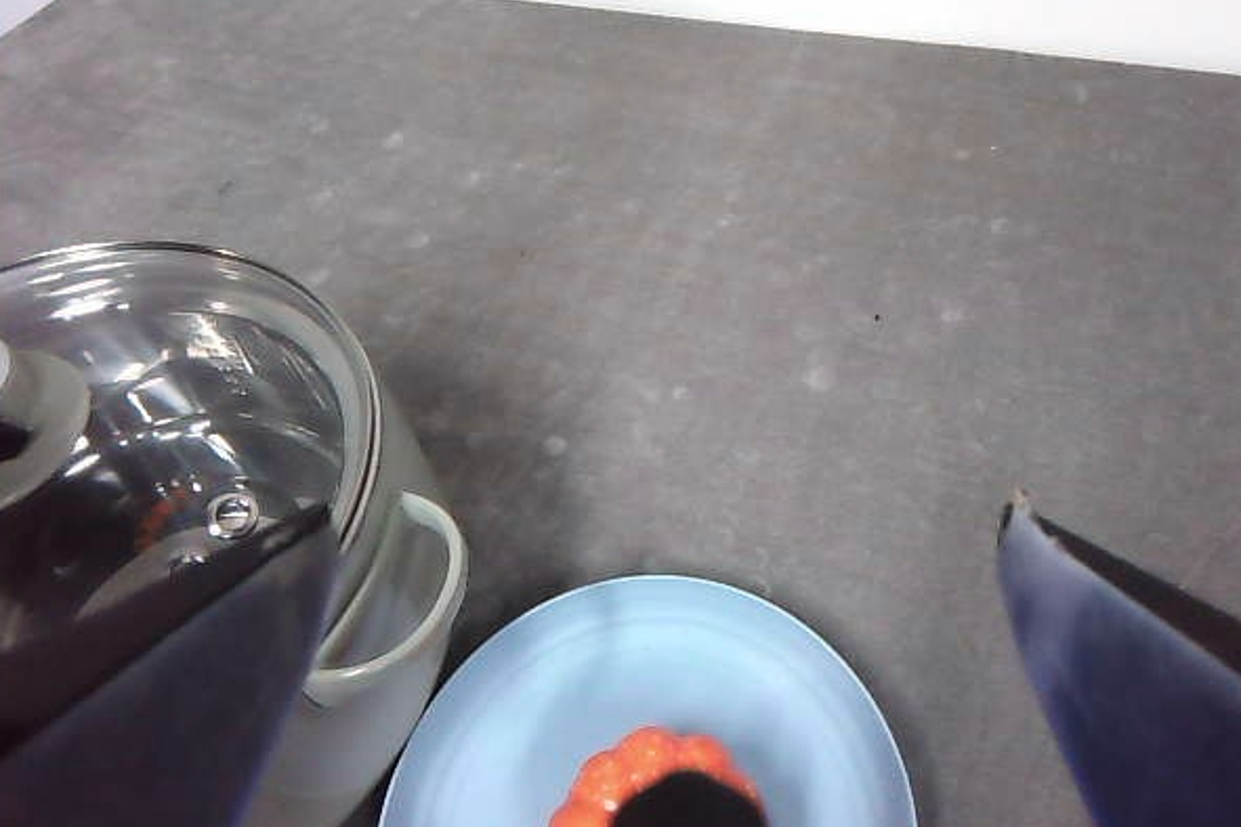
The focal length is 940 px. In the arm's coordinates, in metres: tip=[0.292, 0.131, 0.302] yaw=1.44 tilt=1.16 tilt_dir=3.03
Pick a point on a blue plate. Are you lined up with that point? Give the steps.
Blue plate: pixel (681, 653)
Where the gripper would land if it went straight down: below the image
Gap right in the image ≈ -0.006 m
Gap up in the image ≈ 0.119 m
Image right, in the arm's axes = (cos(yaw), sin(yaw)) = (cos(1.44), sin(1.44)) = (0.130, 0.991)
Image up, in the arm's axes = (-sin(yaw), cos(yaw)) = (-0.991, 0.130)
Move = gap right · image right + gap up · image up = -0.006 · (0.130, 0.991) + 0.119 · (-0.991, 0.130) = (-0.119, 0.010) m
New position = tip + move = (0.292, 0.131) + (-0.119, 0.010) = (0.173, 0.141) m
Length of the move = √((-0.119)² + 0.010²) = 0.119 m
Lined up (within 0.02 m)? 0.119 ≥ 0.02, so no
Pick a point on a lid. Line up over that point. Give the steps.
Lid: pixel (181, 401)
Where the gripper would land if it went straight down: below the image
Gap right in the image ≈ -0.226 m
Gap up in the image ≈ 0.205 m
Image right, in the arm's axes = (cos(yaw), sin(yaw)) = (cos(1.44), sin(1.44)) = (0.130, 0.991)
Image up, in the arm's axes = (-sin(yaw), cos(yaw)) = (-0.991, 0.130)
Move = gap right · image right + gap up · image up = -0.226 · (0.130, 0.991) + 0.205 · (-0.991, 0.130) = (-0.233, -0.197) m
New position = tip + move = (0.292, 0.131) + (-0.233, -0.197) = (0.059, -0.066) m
Length of the move = √((-0.233)² + (-0.197)²) = 0.305 m
Lined up to begin with (within 0.02 m)? 0.305 ≥ 0.02, so no
